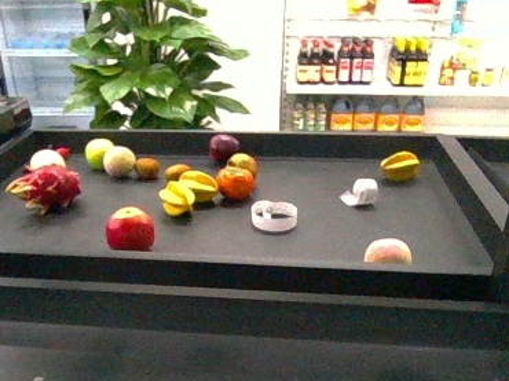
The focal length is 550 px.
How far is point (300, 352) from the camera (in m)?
0.793
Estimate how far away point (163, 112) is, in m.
2.208
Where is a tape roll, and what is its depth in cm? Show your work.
Position in the image: (270, 215)
Opposite edges: (252, 216), (296, 216)
Apparent size = 296 − 252 = 44 px
Real size ≈ 9.3 cm
Distance = focal length × real size ÷ apparent size = 550 × 9.3 ÷ 44 = 116.2 cm
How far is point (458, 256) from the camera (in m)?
1.028
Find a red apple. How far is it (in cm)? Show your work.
Position in the image: (130, 229)
Opposite edges: (106, 228), (153, 228)
Apparent size = 153 − 106 = 47 px
Real size ≈ 8.9 cm
Distance = focal length × real size ÷ apparent size = 550 × 8.9 ÷ 47 = 104.1 cm
